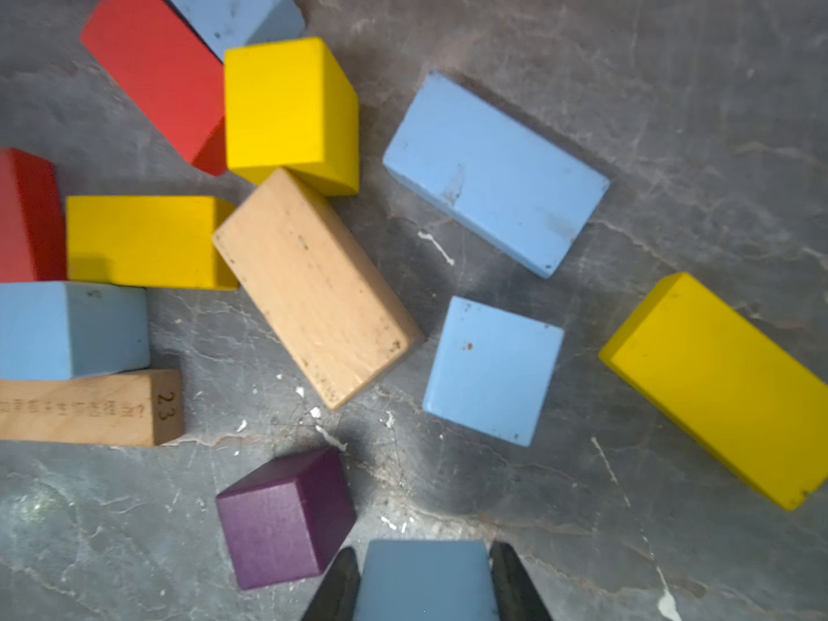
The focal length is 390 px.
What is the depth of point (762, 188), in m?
0.113
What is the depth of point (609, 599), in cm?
12.8
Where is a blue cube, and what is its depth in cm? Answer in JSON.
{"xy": [67, 329], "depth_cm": 12.2}
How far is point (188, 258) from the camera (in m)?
0.130
